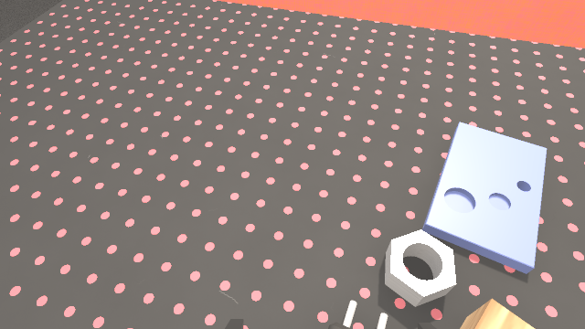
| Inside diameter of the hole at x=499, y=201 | 15 millimetres |
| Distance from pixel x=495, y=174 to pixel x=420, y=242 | 97 millimetres |
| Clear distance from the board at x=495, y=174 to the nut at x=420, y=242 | 12 millimetres |
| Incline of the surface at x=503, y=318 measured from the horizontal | 0 degrees |
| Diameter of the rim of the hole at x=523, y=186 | 10 millimetres |
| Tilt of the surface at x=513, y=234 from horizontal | 0 degrees |
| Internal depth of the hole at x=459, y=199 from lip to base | 5 millimetres |
